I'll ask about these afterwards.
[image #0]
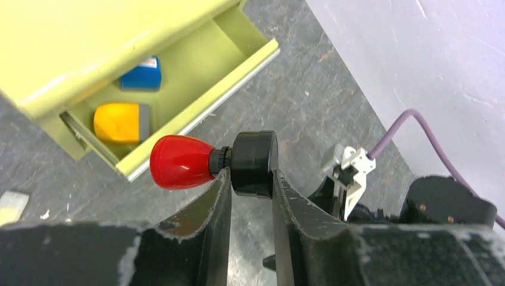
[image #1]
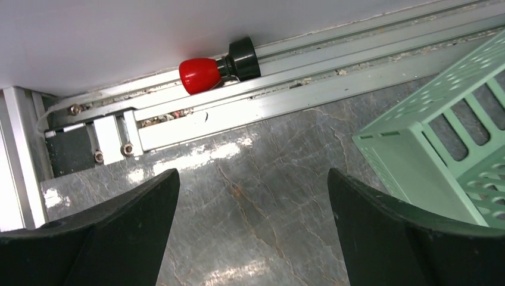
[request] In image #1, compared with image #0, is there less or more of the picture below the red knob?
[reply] more
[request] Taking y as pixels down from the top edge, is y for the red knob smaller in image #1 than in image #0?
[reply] yes
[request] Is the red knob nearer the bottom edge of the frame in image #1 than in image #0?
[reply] no
